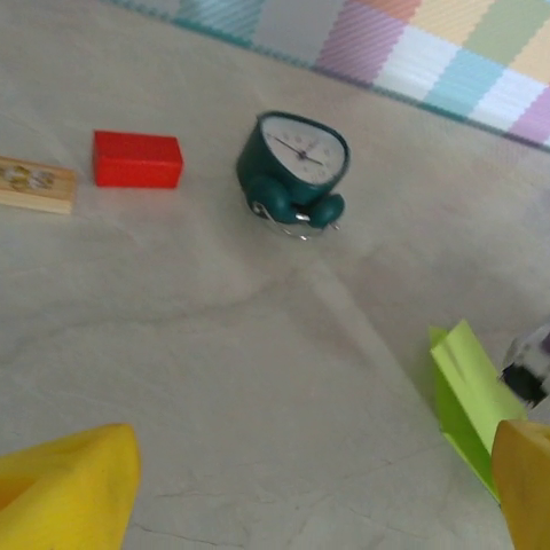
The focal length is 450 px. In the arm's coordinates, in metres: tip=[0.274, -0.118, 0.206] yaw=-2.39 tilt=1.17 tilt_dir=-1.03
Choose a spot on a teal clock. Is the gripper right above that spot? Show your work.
Teal clock: pixel (292, 163)
Going straight down, the gripper lands: below the picture
Gap right in the picture ~ 0.046 m
Gap up in the picture ~ 0.263 m
Picture right, in the arm's axes = (cos(yaw), sin(yaw)) = (cos(-2.39), sin(-2.39)) = (-0.731, -0.683)
Picture up, in the arm's axes = (-sin(yaw), cos(yaw)) = (0.683, -0.731)
Move = gap right * picture right + gap up * picture up = 0.046 * (-0.731, -0.683) + 0.263 * (0.683, -0.731) = (0.146, -0.224) m
New position = tip + move = (0.274, -0.118) + (0.146, -0.224) = (0.420, -0.342) m
Distance to move = sqrt(0.146**2 + (-0.224)**2) = 0.267 m
Lined up (within 0.02 m)? 0.267 >= 0.02, so no
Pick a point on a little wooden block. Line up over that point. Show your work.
Little wooden block: pixel (13, 182)
Going straight down, the gripper lands: below the picture
Gap right in the picture ~ -0.130 m
Gap up in the picture ~ 0.194 m
Picture right, in the arm's axes = (cos(yaw), sin(yaw)) = (cos(-2.39), sin(-2.39)) = (-0.731, -0.683)
Picture up, in the arm's axes = (-sin(yaw), cos(yaw)) = (0.683, -0.731)
Move = gap right * picture right + gap up * picture up = -0.130 * (-0.731, -0.683) + 0.194 * (0.683, -0.731) = (0.228, -0.053) m
New position = tip + move = (0.274, -0.118) + (0.228, -0.053) = (0.502, -0.171) m
Distance to move = sqrt(0.228**2 + (-0.053)**2) = 0.234 m
Lined up to begin with (within 0.02 m)? 0.234 >= 0.02, so no
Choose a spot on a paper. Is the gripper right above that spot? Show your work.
Paper: pixel (473, 400)
Going straight down, the gripper lands: below the picture
Gap right in the picture ~ 0.221 m
Gap up in the picture ~ 0.110 m
Picture right, in the arm's axes = (cos(yaw), sin(yaw)) = (cos(-2.39), sin(-2.39)) = (-0.731, -0.683)
Picture up, in the arm's axes = (-sin(yaw), cos(yaw)) = (0.683, -0.731)
Move = gap right * picture right + gap up * picture up = 0.221 * (-0.731, -0.683) + 0.110 * (0.683, -0.731) = (-0.086, -0.231) m
New position = tip + move = (0.274, -0.118) + (-0.086, -0.231) = (0.188, -0.349) m
Distance to move = sqrt((-0.086)**2 + (-0.231)**2) = 0.246 m
Lined up (within 0.02 m)? 0.246 >= 0.02, so no
